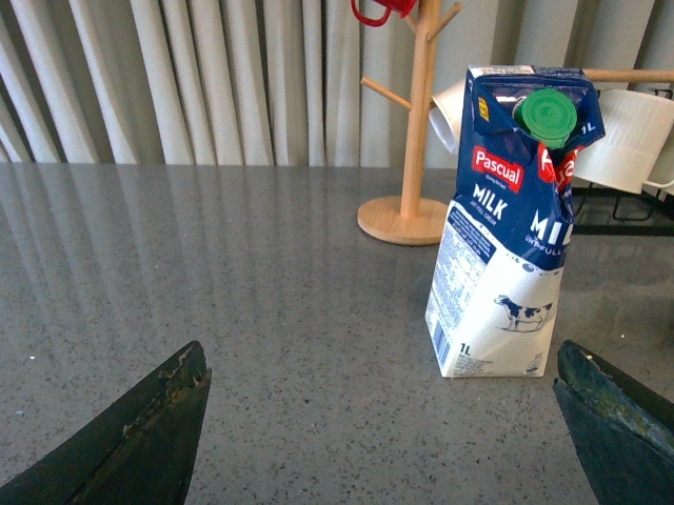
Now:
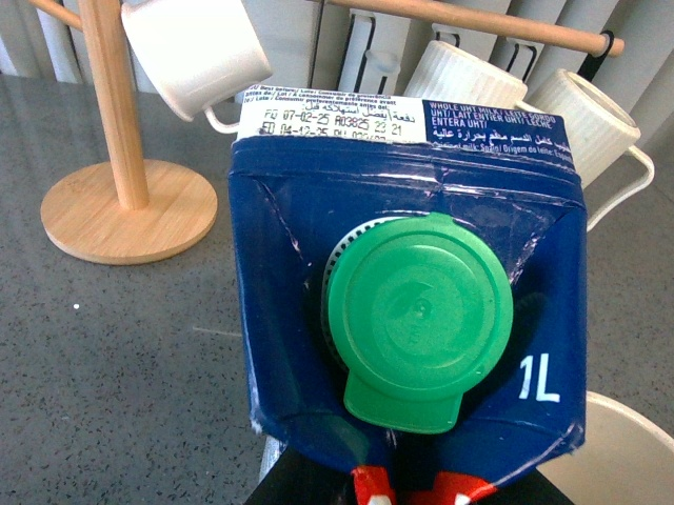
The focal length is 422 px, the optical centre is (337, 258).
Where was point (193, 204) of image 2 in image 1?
[439, 215]
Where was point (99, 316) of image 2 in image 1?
[420, 268]
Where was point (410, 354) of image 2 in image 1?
moved
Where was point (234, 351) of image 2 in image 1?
hidden
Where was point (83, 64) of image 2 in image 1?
[327, 151]
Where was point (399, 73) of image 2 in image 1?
hidden
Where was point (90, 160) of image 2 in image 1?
[359, 200]
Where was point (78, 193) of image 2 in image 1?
[373, 212]
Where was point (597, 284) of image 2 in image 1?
out of view
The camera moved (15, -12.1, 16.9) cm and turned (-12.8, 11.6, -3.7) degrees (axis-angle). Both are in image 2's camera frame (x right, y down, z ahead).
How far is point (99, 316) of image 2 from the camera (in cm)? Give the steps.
Match in image 1: (420, 268)
Lens distortion: small
Corrected for the turn = (420, 268) rotated by (12.8, -11.6, 3.7) degrees = (336, 176)
Parallax in x = 336 - 99 = 237 px
Pixels from centre = 336 - 337 = -1 px
Depth = (focal length * move right - pixels from centre * move ahead) / parallax = (422 * 15 - (-1) * 16.9) / 237 = (6330 - (-16.9)) / 237 = 6346.9 / 237 = 26.8 cm
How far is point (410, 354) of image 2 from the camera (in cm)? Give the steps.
Match in image 1: it moved, so can't triangulate
Depth ≈ 6.7 cm
